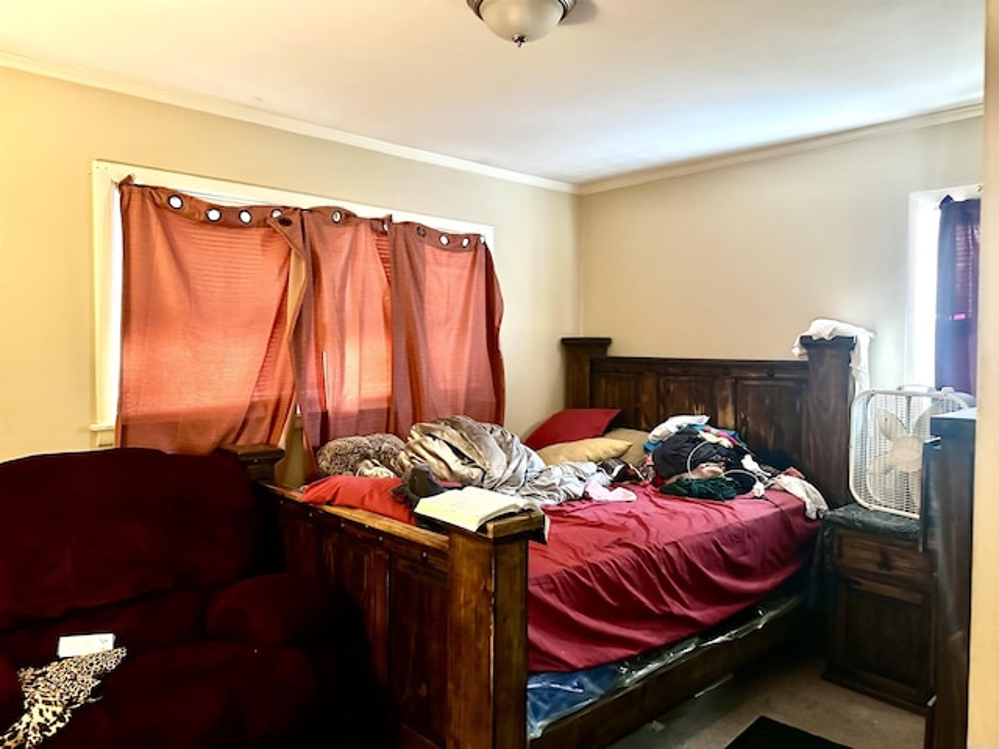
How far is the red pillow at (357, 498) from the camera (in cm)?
234.0
